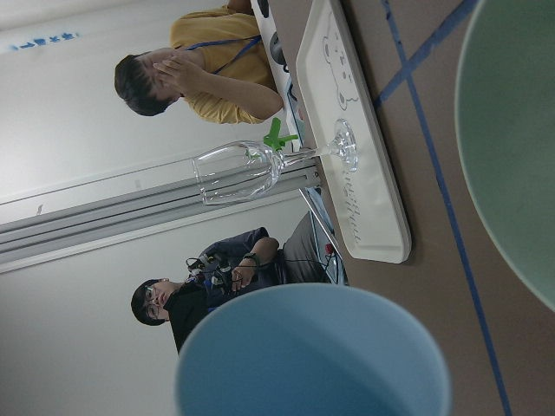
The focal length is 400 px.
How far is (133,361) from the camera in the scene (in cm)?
244.7

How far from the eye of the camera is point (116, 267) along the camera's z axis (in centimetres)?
250.5

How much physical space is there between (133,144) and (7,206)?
851 mm

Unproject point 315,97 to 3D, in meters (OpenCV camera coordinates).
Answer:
(0.056, -0.170, 0.606)

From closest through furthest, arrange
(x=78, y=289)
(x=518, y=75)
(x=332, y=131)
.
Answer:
(x=518, y=75) < (x=332, y=131) < (x=78, y=289)

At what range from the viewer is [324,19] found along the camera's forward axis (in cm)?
47.4

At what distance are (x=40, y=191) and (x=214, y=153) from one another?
8.112 ft

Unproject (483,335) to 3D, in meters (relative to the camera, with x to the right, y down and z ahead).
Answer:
(0.165, 0.101, 0.323)

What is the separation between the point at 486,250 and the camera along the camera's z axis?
0.946ft

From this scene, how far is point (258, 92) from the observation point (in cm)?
138.3

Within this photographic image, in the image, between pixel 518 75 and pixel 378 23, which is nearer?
pixel 518 75

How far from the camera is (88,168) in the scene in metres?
2.557

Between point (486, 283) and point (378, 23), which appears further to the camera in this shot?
point (378, 23)

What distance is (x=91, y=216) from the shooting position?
66.5 centimetres

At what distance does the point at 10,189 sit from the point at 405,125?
278.0 centimetres

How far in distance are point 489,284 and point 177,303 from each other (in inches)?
43.28

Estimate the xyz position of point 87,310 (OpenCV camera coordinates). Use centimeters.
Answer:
(-116.4, 61.3, 245.9)

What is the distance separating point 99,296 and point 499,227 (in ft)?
8.654

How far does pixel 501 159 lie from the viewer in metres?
0.185

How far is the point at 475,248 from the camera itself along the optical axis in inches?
11.91

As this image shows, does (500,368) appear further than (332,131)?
No

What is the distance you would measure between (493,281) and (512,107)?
15.6 centimetres

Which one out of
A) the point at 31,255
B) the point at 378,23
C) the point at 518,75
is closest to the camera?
the point at 518,75
